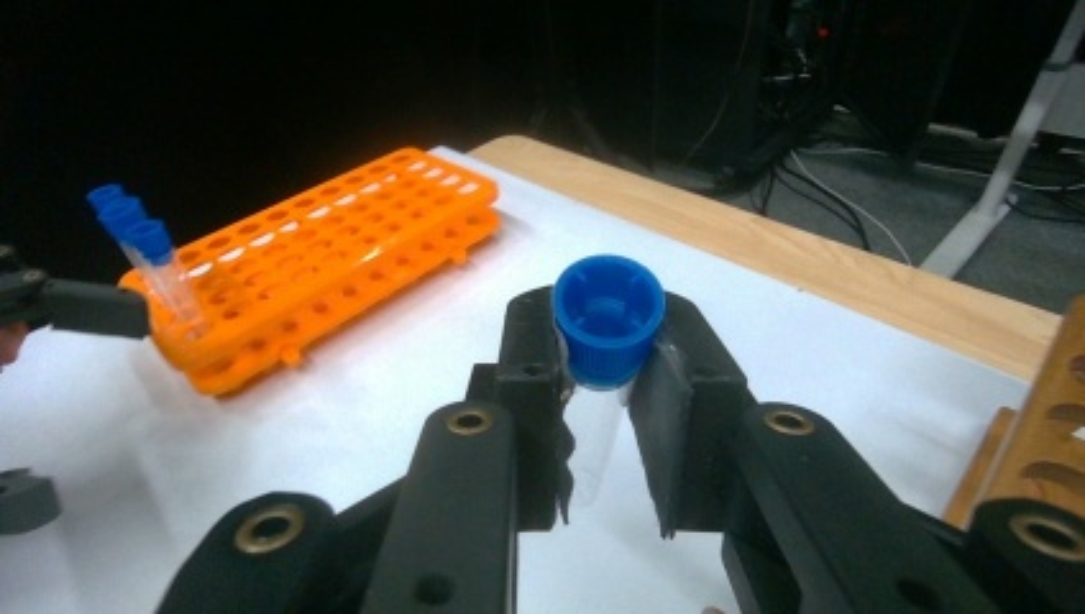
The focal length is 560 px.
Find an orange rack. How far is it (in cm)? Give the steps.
Location: (318, 257)
Opposite edges: (156, 343), (496, 187)
Size in pixels = √((496 - 156)² + (343 - 187)²) = 374 px
True size ≈ 23.8 cm
Depth = focal length × true size / size in pixels = 560 × 23.8 / 374 = 35.6 cm
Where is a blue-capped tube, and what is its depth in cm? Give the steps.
Location: (165, 275)
Opposite edges: (139, 221), (189, 330)
Size in pixels = √((189 - 139)² + (330 - 221)²) = 120 px
True size ≈ 6.6 cm
Depth = focal length × true size / size in pixels = 560 × 6.6 / 120 = 30.8 cm
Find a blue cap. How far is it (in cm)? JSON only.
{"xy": [607, 290], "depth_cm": 9.3}
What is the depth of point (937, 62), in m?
1.281
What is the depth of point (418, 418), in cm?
31.5
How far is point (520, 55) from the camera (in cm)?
149.5
